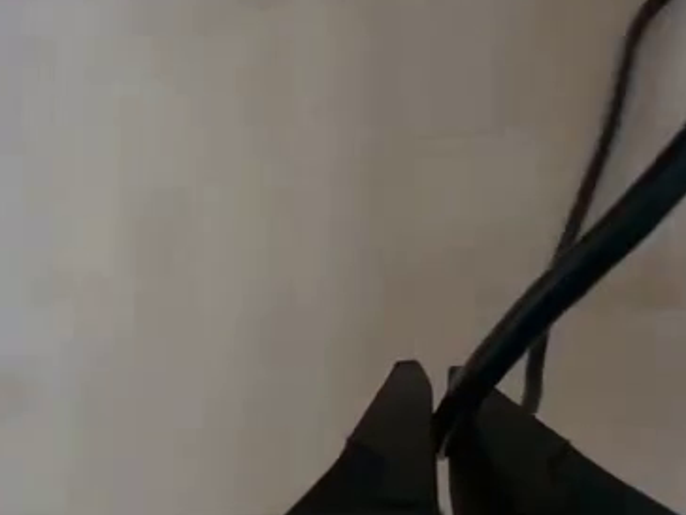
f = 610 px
> Estimate the camera's range to the point at column 426, row 498.
61 millimeters
> am i right that the point at column 112, row 476 is further from camera than the point at column 522, row 121
Yes or no?
Yes
> Tell me how far into the scene the point at column 504, row 89 sits, measured from the camera.
199 millimeters
> Camera distance of the point at column 259, row 51?
240 millimeters
